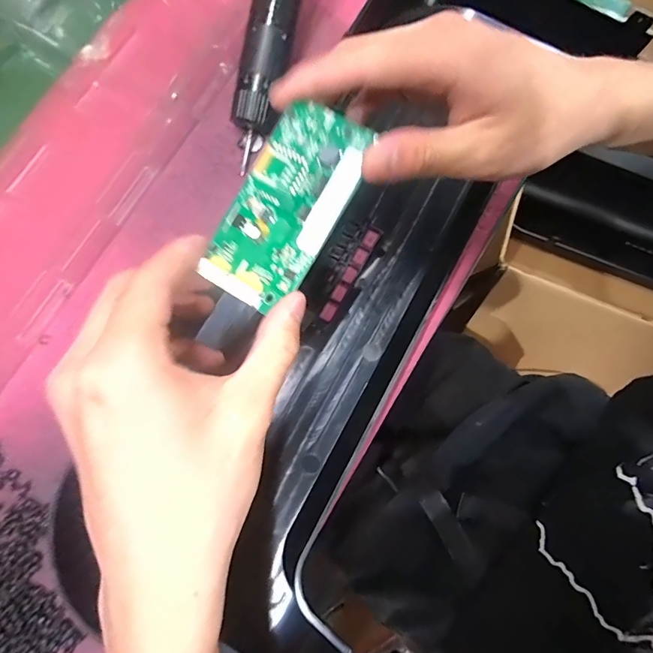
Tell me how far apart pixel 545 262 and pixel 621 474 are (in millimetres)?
640

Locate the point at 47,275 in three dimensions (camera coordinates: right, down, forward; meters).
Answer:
(-0.189, -0.034, 0.294)

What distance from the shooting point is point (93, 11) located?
0.34 metres

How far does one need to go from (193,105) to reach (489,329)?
0.47 meters

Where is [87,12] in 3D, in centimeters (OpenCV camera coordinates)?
(-18.9, -24.8, 34.2)

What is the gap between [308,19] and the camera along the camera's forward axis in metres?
0.34

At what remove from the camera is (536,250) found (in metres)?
0.85

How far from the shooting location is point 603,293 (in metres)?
0.85

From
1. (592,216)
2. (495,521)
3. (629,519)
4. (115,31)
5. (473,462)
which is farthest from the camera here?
(592,216)

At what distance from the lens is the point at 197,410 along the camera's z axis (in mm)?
152

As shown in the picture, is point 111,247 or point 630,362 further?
point 630,362

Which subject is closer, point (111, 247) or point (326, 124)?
point (326, 124)

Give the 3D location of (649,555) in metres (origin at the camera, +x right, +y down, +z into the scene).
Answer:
(0.202, 0.143, 0.271)

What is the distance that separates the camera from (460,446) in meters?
0.45

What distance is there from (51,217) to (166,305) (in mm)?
201

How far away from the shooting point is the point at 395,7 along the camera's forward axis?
0.34 m

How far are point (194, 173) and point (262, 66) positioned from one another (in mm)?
87

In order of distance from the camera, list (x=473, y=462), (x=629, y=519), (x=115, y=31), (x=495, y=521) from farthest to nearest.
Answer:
1. (x=473, y=462)
2. (x=495, y=521)
3. (x=115, y=31)
4. (x=629, y=519)

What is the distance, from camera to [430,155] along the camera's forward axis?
0.19 meters

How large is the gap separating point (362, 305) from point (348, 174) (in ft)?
0.38

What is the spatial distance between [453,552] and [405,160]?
36.6 centimetres

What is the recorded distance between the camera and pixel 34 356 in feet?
0.94

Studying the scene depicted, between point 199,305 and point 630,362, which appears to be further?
point 630,362
